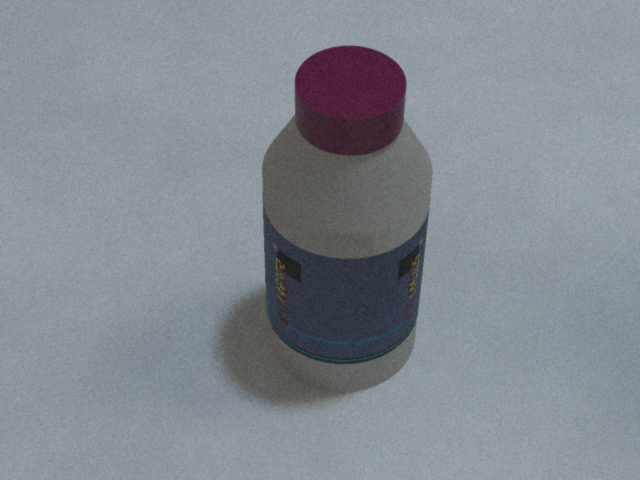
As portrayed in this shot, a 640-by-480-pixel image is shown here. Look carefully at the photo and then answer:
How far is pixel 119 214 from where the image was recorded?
46.6 cm

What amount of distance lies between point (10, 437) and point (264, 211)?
107mm

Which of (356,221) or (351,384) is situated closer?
(356,221)

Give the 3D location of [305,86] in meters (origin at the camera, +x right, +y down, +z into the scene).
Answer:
(-0.004, -0.041, 0.349)

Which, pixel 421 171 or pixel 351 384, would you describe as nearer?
pixel 421 171

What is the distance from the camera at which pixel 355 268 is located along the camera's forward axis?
37.1cm

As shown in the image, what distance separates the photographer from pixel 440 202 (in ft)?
1.546

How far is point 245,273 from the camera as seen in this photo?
0.448 meters

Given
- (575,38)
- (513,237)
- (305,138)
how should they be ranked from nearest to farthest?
(305,138) < (513,237) < (575,38)

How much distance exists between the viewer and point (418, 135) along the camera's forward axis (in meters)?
0.494

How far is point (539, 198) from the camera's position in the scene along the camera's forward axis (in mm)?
473

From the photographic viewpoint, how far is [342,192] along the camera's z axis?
35.5 cm

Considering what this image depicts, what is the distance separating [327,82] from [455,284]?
0.393 feet

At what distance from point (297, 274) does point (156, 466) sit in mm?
75

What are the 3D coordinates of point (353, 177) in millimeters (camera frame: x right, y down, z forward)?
(9, -17, 354)

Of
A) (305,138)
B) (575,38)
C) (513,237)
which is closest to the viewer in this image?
(305,138)

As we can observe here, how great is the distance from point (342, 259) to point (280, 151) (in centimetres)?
3.5

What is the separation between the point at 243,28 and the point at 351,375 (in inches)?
7.27

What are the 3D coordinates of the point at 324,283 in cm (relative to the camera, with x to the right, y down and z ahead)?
(0.1, 1.3, 37.7)

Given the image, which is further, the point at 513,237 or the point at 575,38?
the point at 575,38

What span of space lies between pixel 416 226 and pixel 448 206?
0.328 ft

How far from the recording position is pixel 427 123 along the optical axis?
1.636ft

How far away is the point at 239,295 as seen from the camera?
442 millimetres
